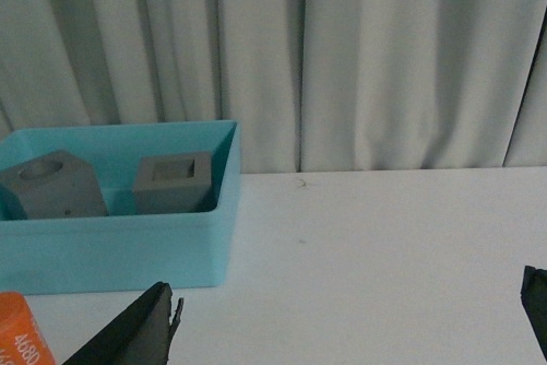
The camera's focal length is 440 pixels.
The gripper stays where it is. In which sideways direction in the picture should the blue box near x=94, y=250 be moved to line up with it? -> Right
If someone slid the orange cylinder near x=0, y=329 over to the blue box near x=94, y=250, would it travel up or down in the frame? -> Up
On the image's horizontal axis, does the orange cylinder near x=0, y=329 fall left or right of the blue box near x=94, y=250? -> Left
